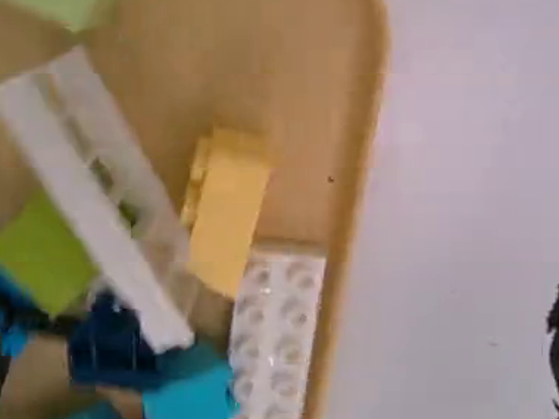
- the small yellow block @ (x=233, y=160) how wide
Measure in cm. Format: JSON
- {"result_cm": 2.4}
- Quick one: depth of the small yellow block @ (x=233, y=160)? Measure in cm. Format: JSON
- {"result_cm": 18.0}
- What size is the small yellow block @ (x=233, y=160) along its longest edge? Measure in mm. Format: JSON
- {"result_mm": 51}
